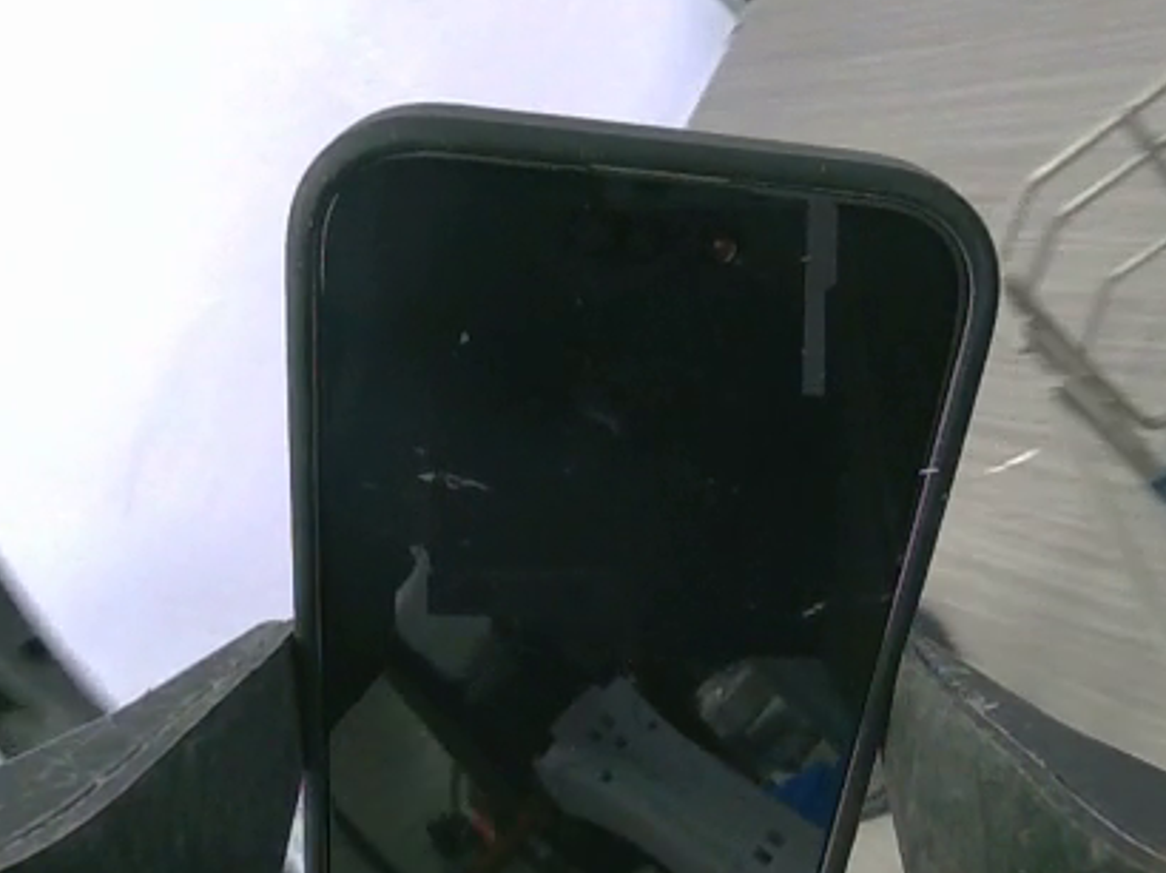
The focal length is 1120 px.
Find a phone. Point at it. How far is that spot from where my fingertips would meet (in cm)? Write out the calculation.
Where the fingertips would meet: pixel (591, 656), depth ≈ 14.9 cm
Phone: pixel (638, 382), depth ≈ 11.9 cm
Forward = object depth - fingertip depth = 11.9 - 14.9 = -3.0 cm
Right of the fingertips ≈ 0.6 cm
Down from the fingertips ≈ -3.3 cm
Distance = √(forward² + right² + down²) = √((-3.0)² + 0.6² + (-3.3)²) = 4.5 cm
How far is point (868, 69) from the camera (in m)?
0.736
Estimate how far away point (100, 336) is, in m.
0.758
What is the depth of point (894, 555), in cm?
12.9
